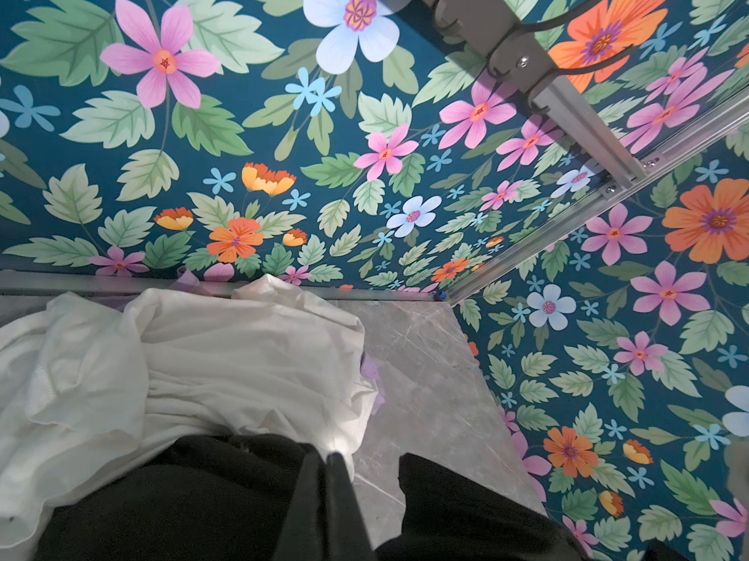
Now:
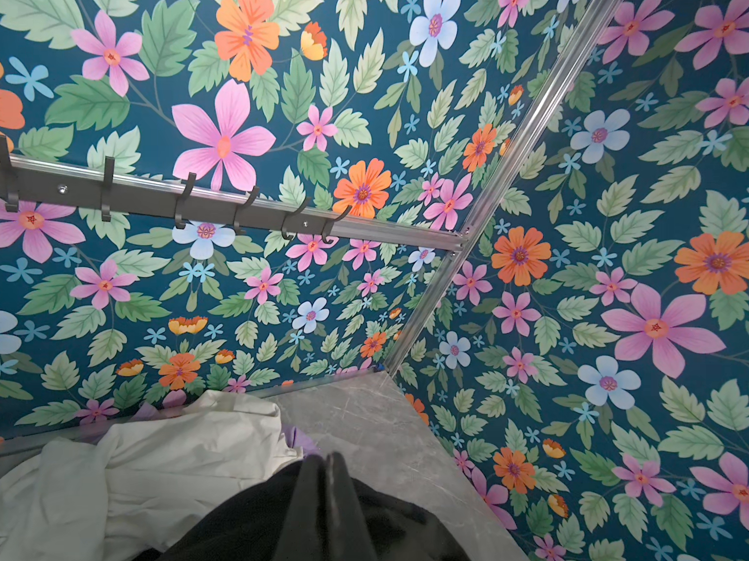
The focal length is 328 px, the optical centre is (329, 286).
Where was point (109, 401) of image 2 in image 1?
[138, 255]
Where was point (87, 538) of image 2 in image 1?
[108, 450]
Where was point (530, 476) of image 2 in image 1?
[589, 465]
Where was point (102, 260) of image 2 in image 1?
[169, 1]
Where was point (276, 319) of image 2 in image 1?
[374, 208]
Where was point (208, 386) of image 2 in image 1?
[263, 269]
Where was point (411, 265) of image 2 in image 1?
[555, 188]
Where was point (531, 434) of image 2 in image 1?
[614, 428]
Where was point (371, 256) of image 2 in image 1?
[528, 158]
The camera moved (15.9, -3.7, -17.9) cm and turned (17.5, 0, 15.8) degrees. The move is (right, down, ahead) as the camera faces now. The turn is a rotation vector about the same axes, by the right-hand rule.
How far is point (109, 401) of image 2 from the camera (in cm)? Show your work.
Same point in image 1: (138, 255)
Lens distortion: small
Without the rotation = (138, 255) rotated by (-17.5, 0, -15.8) degrees = (143, 411)
Parallax in x = 143 - 109 = 34 px
Pixels from centre = 143 - 329 = -186 px
Depth = (focal length * move right - pixels from centre * move ahead) / parallax = (328 * 15.9 - (-186) * (-17.9)) / 34 = (5215.2 - 3329.4) / 34 = 1885.8 / 34 = 55.5 cm
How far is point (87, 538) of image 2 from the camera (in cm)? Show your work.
Same point in image 1: (108, 450)
Lens distortion: small, but non-square pixels can throw off triangulation
Depth: about 39.3 cm
